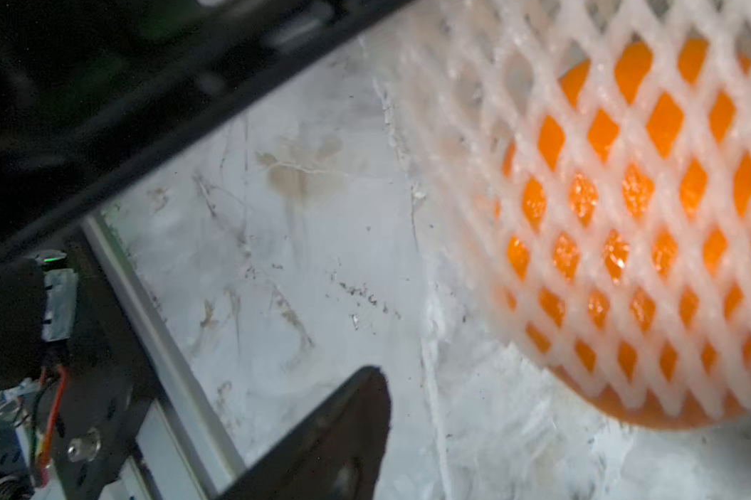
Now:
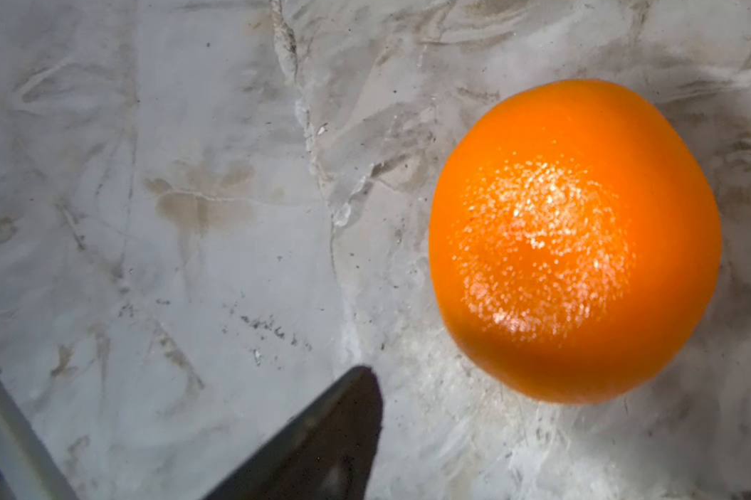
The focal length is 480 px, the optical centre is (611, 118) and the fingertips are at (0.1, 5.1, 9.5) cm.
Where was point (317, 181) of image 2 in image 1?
[396, 153]
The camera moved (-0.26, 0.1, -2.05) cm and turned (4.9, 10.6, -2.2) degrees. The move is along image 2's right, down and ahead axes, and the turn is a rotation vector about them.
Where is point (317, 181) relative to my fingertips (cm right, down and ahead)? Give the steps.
In image 1: (396, 153)
Lens distortion: small
Without the rotation = (396, 153) rotated by (-4.9, -10.6, 2.2) degrees = (273, 190)
Parallax in x = 273 - 317 = -44 px
Pixels from centre = 273 - 611 = -338 px
Depth = (focal length × move right - pixels from centre × move ahead) / parallax = (480 × (-0.26) - (-338) × (-2.05)) / (-44) = (-124.8 - 692.9) / (-44) = -817.7 / (-44) = 18.6 cm
Right of the camera = (x - centre x) × depth / focal length = (317 - 611) × 18.6 / 480 = -11.4 cm
Down from the camera = (y - centre y) × depth / focal length = (181 - 118) × 18.6 / 480 = 2.4 cm
From the fingertips = (right, down, depth) - fingertips = (-11.4, 2.4, 18.6) - (0.1, 5.1, 9.5) = (-11.5, -2.7, 9.1) cm
Between the fingers? no
